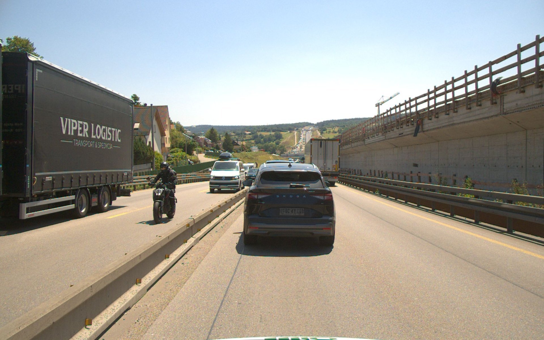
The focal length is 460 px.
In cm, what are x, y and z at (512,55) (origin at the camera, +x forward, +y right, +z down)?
(1728, 892, -401)

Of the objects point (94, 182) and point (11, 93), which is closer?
point (11, 93)

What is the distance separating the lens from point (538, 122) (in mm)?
17146

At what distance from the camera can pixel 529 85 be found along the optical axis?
16.4 meters

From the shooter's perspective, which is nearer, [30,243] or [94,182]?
[30,243]

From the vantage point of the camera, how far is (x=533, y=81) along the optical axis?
53.1 feet

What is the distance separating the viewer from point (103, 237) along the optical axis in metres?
10.2

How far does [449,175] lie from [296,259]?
17.3 m

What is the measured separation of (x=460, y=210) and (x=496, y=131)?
5.83 metres

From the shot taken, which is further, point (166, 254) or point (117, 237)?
point (117, 237)

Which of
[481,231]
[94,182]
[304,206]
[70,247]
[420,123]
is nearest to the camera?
[304,206]

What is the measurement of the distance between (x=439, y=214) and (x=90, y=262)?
39.4 feet

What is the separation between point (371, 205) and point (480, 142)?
753 cm

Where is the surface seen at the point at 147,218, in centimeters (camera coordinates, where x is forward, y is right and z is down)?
(1389, -392, 149)

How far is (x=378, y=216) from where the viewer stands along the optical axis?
1494cm

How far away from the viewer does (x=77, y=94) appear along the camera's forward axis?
13072 mm

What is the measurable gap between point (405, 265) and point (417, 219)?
23.0 ft

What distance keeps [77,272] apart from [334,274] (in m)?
3.75

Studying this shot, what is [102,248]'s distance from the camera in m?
8.77

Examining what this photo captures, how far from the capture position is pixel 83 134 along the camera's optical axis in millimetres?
13495

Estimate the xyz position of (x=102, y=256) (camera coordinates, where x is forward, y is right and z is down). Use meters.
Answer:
(8.04, -3.05, 1.50)

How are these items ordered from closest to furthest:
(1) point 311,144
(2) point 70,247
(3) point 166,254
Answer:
(3) point 166,254
(2) point 70,247
(1) point 311,144

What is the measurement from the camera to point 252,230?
8181mm
